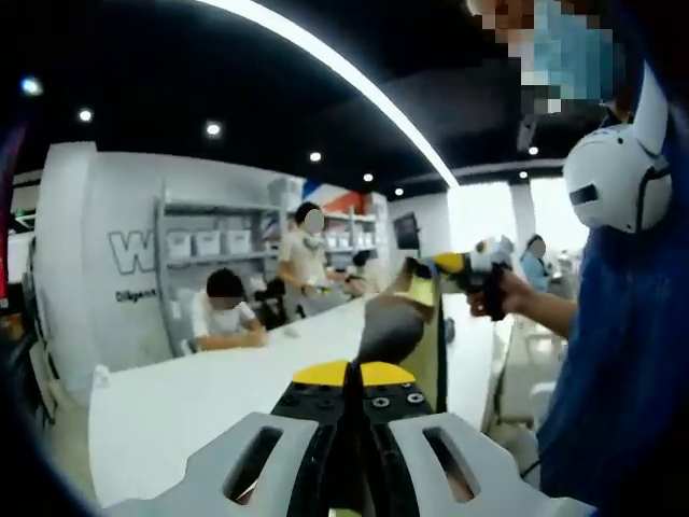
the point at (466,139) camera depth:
128.7 inches
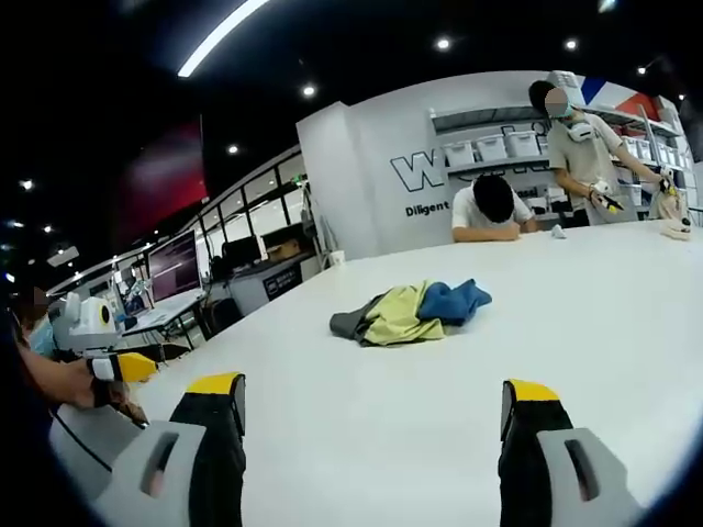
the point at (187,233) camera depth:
27.4 inches
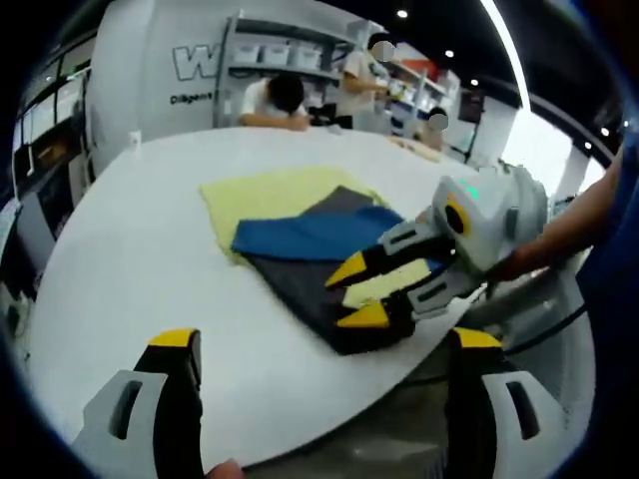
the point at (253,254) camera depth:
10.3 inches
